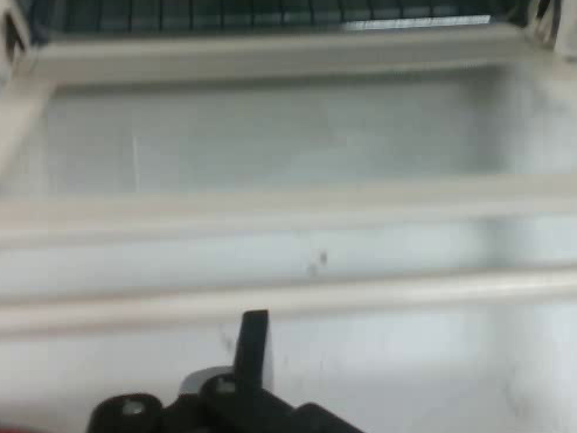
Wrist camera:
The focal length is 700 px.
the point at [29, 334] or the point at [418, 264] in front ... point at [29, 334]
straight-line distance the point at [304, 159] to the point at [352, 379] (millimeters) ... 174
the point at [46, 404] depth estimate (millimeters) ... 434
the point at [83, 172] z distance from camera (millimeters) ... 526
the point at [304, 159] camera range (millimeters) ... 533
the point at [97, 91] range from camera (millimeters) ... 567
